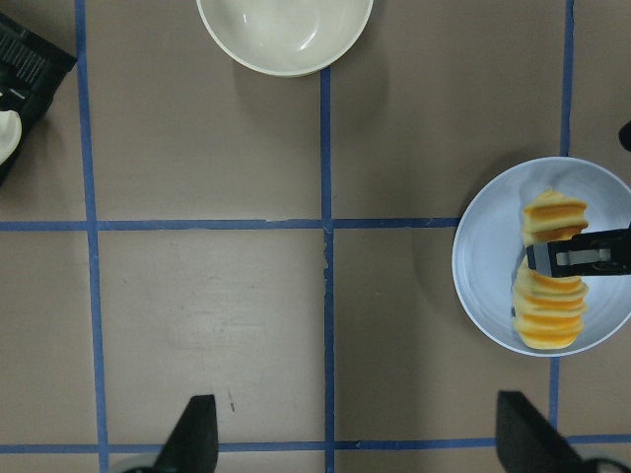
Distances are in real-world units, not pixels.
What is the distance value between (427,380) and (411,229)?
164 millimetres

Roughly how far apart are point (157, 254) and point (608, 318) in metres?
0.468

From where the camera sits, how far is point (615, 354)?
0.491m

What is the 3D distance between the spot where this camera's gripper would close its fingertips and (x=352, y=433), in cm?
36.8

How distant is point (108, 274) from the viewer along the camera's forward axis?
1.553ft

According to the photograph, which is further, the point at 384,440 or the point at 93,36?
the point at 384,440

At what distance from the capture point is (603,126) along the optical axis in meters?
0.467

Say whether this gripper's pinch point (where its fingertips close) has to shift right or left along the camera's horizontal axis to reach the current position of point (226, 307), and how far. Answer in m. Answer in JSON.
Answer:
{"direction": "left", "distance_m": 0.109}

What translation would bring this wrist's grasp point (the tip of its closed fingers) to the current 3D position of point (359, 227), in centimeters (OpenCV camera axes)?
(3.0, -6.9, 31.3)

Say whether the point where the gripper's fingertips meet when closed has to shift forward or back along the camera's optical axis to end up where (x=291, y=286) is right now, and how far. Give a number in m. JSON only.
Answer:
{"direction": "forward", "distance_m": 0.318}

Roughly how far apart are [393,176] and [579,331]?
0.238m

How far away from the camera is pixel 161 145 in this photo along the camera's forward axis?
462mm

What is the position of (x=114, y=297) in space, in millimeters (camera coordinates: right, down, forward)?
(-211, 61, 476)

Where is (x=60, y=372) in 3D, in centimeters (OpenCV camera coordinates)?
(-27.2, 14.2, 48.2)

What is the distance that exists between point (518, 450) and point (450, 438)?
0.408 m

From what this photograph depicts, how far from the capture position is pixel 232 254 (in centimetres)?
47.4

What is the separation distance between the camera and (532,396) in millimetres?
493

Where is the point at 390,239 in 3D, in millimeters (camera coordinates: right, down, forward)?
(76, 2, 475)

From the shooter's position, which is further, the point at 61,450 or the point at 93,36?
the point at 61,450

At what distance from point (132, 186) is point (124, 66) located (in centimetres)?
11.9

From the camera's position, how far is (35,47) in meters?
0.419

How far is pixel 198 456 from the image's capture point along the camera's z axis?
0.407 ft

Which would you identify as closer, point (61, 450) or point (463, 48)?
point (463, 48)

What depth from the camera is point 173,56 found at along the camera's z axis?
454 millimetres

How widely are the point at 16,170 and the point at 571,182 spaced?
56.3cm
